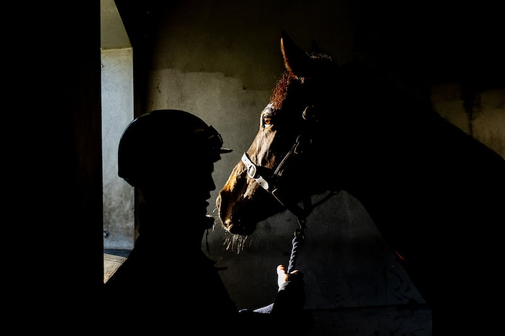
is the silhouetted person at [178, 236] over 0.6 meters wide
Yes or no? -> No.
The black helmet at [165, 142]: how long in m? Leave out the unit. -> 0.280
